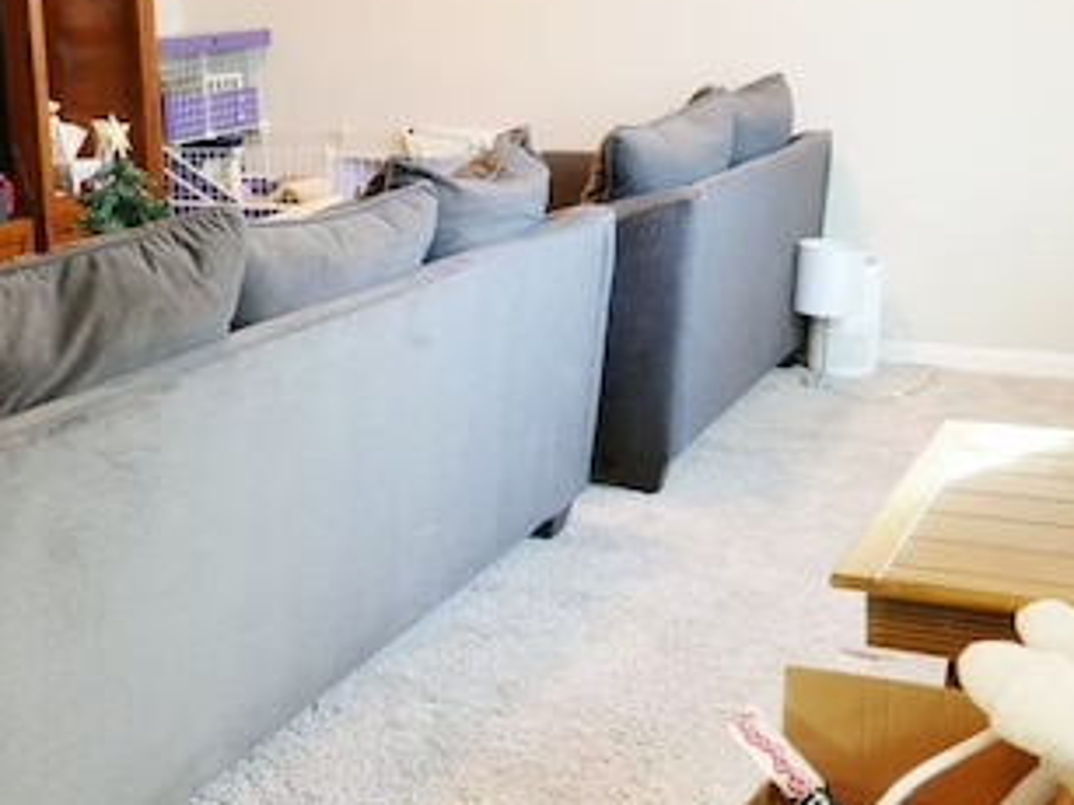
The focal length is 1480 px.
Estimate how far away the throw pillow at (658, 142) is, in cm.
372.1
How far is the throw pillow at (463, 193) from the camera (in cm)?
298.0
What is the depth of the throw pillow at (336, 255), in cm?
249.8
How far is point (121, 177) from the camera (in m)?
4.504
